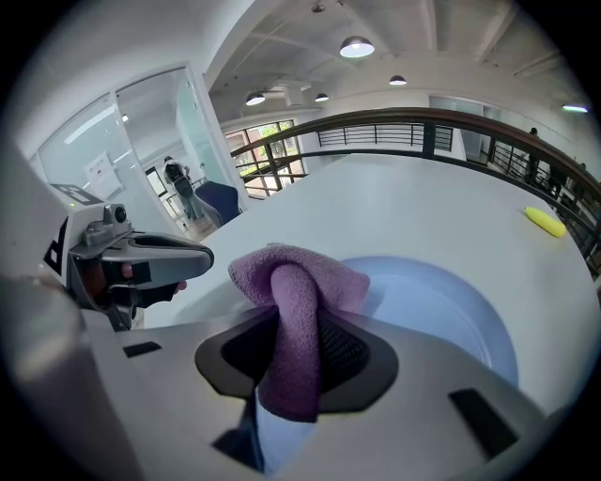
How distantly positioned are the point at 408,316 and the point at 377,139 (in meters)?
7.482

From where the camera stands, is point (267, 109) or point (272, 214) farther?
point (267, 109)

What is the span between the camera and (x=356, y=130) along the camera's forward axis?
211.50 inches

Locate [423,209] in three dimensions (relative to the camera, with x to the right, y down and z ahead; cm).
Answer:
(24.7, -5.5, 22.8)

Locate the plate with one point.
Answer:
[442,304]

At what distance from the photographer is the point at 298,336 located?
80mm

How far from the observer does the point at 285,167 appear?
6.527m

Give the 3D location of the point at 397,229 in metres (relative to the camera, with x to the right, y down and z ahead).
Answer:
(0.162, -0.013, 0.209)

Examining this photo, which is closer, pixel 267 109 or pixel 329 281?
pixel 329 281

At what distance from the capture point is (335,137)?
616.8 cm

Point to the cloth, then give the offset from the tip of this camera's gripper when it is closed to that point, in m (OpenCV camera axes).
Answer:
[296,310], offset (0.004, -0.004, -0.018)

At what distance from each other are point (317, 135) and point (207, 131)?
6.726 m

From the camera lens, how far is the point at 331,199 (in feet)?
1.089

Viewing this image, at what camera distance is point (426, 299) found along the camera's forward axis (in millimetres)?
108

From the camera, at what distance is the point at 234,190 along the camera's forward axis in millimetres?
1099

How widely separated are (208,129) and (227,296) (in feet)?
7.143

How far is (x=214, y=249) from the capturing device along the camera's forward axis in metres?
0.279

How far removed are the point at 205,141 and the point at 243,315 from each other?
7.822 ft

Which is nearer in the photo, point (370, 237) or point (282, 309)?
point (282, 309)
